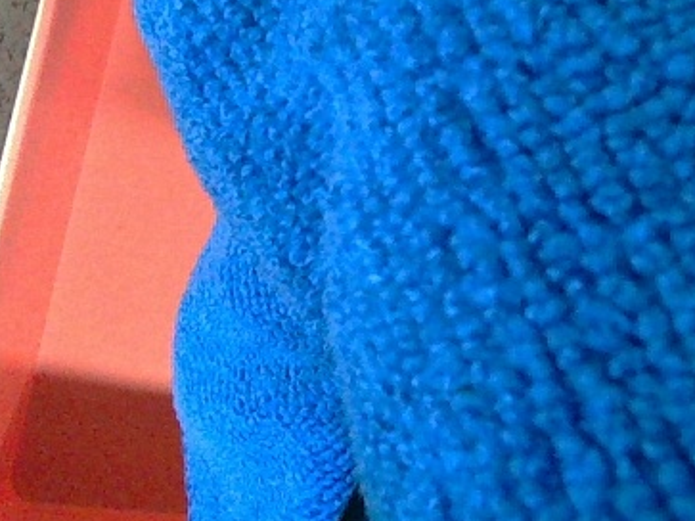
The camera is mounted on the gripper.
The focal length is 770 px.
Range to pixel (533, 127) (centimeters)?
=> Somewhere near 6.2 cm.
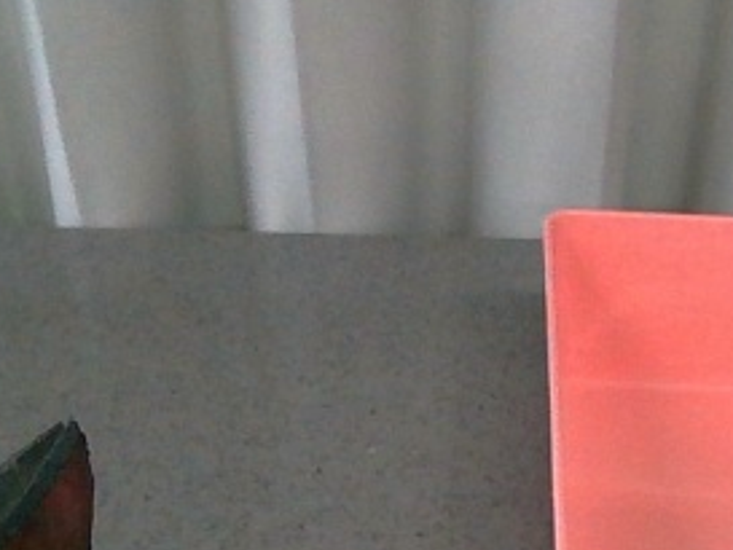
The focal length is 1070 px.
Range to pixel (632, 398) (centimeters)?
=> Somewhere near 56.4 cm.
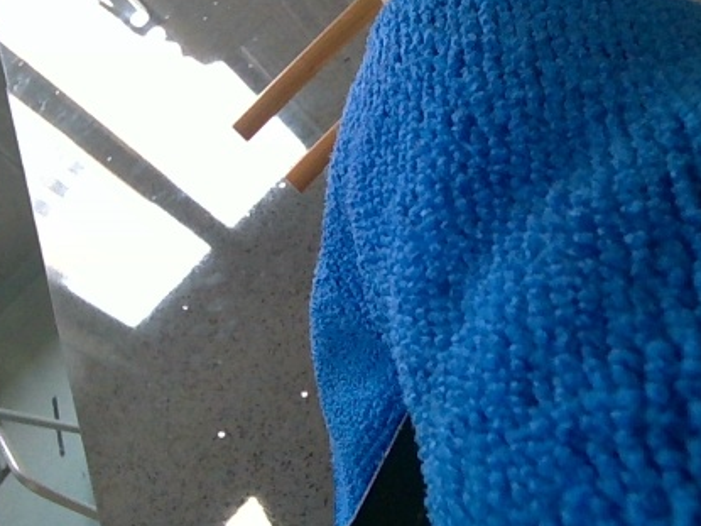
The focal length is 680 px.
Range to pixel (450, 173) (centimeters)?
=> Somewhere near 6.8 cm.
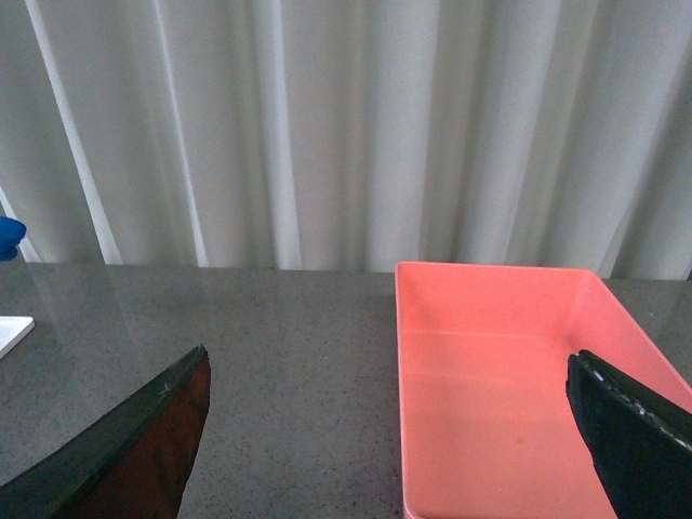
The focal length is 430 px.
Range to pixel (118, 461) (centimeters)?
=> Somewhere near 6.5 cm.
